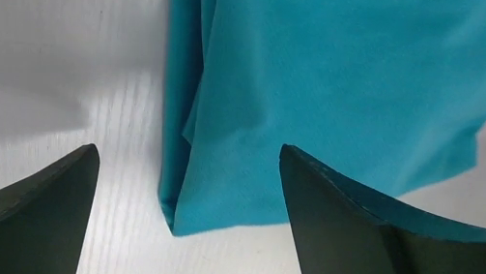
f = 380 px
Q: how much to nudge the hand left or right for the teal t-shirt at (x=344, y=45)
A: Right by 7.6 cm
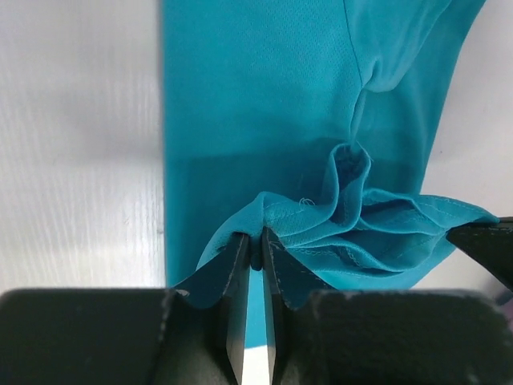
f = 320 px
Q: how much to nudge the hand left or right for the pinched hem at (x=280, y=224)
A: Right by 1.3 cm
